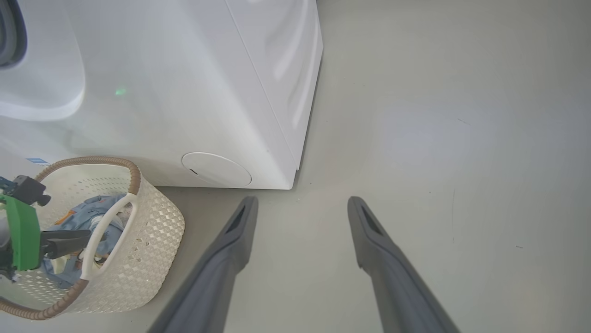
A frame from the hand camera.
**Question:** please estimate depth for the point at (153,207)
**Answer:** 0.323m

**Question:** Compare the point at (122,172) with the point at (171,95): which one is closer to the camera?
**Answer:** the point at (171,95)

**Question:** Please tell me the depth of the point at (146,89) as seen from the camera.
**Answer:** 0.222m

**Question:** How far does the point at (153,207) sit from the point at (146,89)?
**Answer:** 0.179m

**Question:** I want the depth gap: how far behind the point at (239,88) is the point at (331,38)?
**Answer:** 0.407m

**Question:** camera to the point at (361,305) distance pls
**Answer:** 0.265m

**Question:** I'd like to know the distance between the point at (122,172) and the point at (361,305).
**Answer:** 0.409m

